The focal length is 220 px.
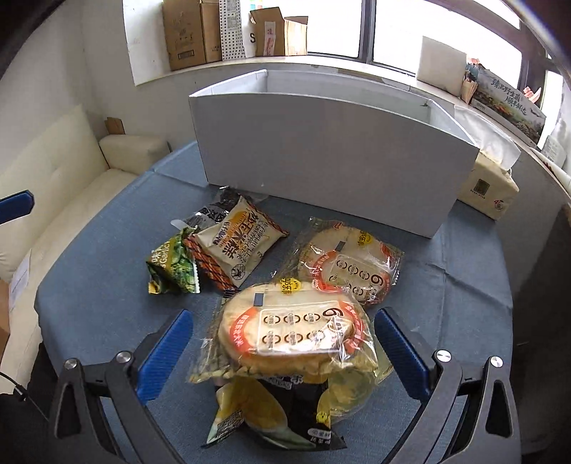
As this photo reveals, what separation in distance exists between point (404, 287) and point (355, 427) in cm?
12.6

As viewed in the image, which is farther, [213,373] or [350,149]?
[350,149]

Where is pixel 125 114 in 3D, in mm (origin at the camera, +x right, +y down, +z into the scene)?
(-731, -619, 689)

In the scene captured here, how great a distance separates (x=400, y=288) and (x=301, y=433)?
0.472 ft

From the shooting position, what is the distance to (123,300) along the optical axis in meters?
0.168

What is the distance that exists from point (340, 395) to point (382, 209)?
17.8cm

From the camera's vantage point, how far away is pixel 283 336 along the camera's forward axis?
93 mm

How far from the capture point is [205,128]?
0.663 ft

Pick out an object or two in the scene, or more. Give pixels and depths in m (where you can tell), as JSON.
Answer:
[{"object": "black-yellow snack bag", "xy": [274, 417], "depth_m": 0.092}, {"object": "blue tablecloth", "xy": [107, 286], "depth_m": 0.176}, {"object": "clear-wrapped round rice cracker pack", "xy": [292, 335]}]

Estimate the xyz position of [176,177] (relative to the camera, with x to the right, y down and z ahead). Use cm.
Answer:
(-15.4, -10.3, 28.5)

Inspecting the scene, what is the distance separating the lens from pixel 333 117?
0.154 metres

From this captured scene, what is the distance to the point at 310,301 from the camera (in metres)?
0.114

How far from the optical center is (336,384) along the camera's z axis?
0.333 feet

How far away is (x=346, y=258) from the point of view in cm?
16.9

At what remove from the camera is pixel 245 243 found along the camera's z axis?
0.598 ft

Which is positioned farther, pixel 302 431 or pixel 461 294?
pixel 461 294

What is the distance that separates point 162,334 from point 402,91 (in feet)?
1.337

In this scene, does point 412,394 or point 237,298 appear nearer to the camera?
point 412,394
